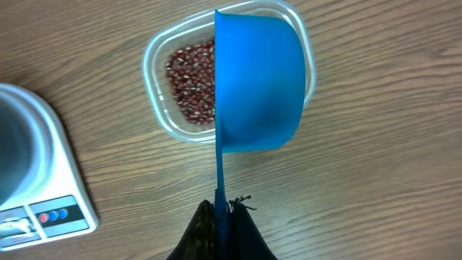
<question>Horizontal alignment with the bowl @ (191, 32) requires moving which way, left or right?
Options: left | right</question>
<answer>left</answer>
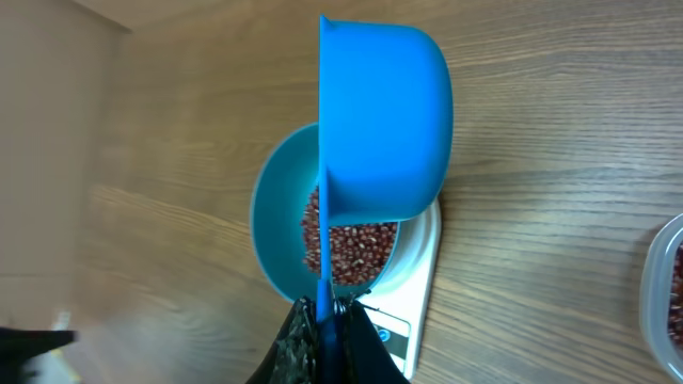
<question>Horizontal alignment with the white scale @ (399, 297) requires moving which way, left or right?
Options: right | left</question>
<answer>right</answer>
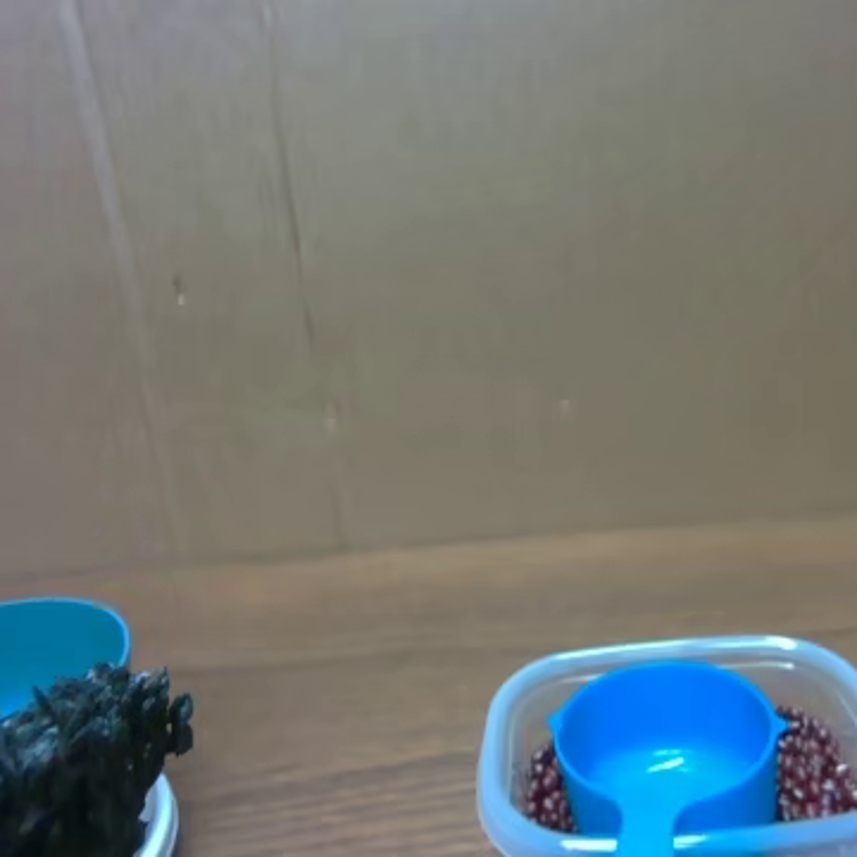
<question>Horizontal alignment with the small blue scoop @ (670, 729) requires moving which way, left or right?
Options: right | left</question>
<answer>right</answer>
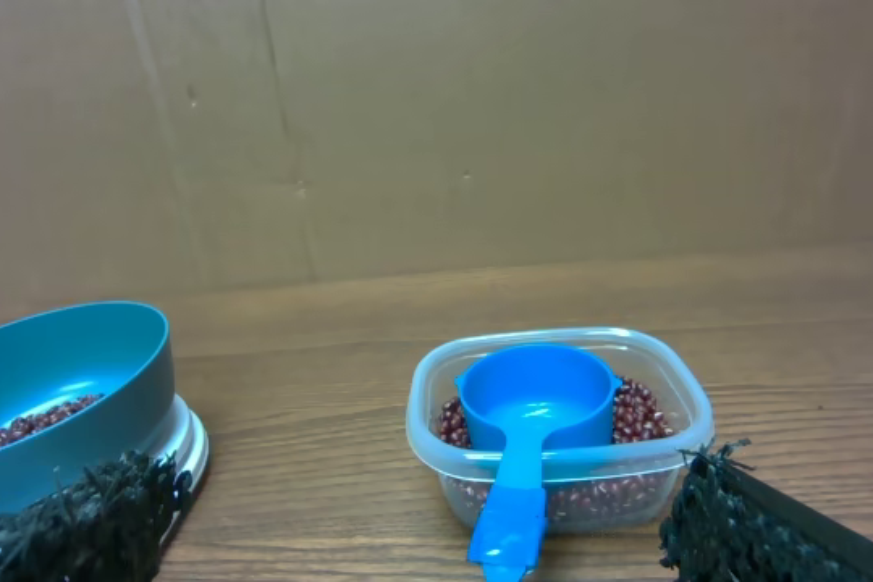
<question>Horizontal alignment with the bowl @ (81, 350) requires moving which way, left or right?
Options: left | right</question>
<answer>left</answer>
